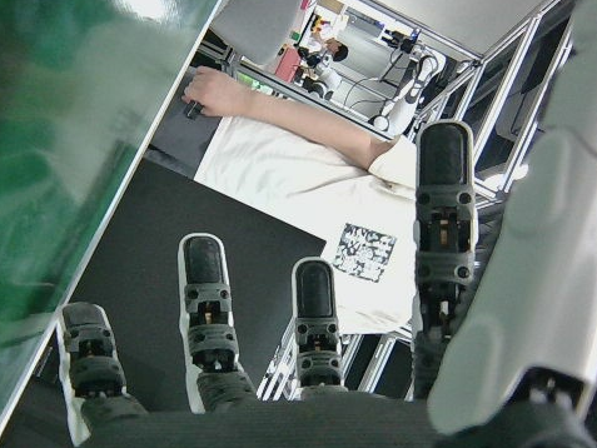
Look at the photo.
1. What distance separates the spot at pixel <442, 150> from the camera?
About 18.0 cm from the camera.
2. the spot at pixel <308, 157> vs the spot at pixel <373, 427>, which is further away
The spot at pixel <308, 157> is the more distant one.
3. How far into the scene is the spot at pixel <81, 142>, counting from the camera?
Roughly 15.0 cm.
